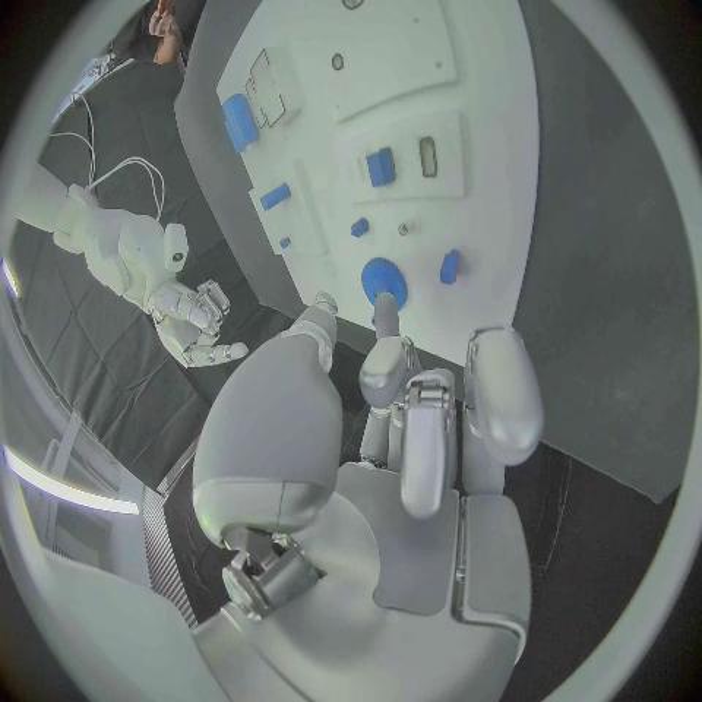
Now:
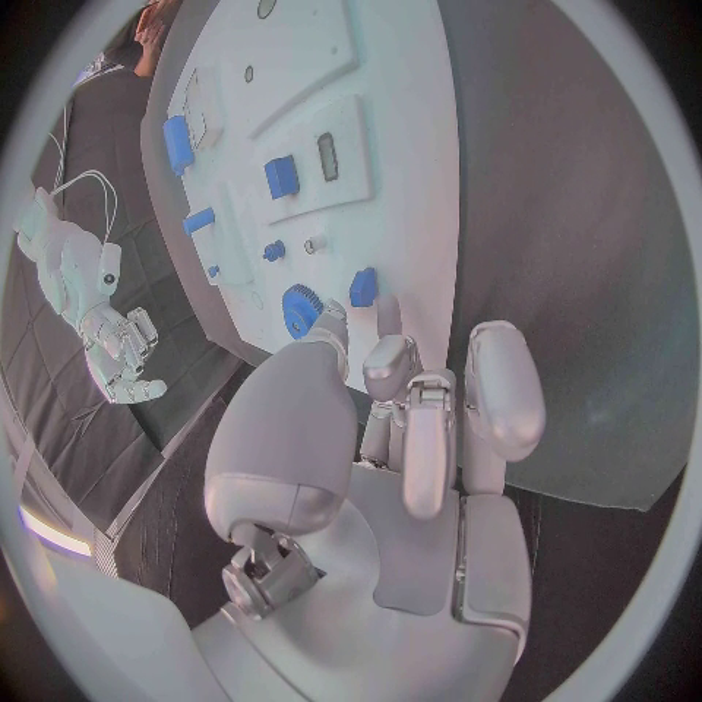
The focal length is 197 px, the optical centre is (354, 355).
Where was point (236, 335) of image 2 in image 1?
[297, 299]
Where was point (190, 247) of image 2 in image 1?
[253, 219]
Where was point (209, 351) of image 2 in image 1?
[257, 313]
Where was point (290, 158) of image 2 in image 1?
[388, 151]
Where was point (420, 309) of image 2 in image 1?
[494, 290]
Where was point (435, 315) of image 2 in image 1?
[506, 296]
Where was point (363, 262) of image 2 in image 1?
[450, 246]
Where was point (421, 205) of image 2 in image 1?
[505, 211]
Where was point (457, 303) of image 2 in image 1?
[523, 289]
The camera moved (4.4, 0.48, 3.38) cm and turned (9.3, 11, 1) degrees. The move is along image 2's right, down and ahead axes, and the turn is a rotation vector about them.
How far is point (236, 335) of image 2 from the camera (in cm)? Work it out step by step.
In image 1: (297, 299)
Lens distortion: too large to triangulate
Estimated depth ≈ 38.8 cm
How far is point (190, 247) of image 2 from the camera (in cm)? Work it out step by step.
In image 1: (253, 219)
Lens distortion: too large to triangulate
Estimated depth ≈ 31.2 cm
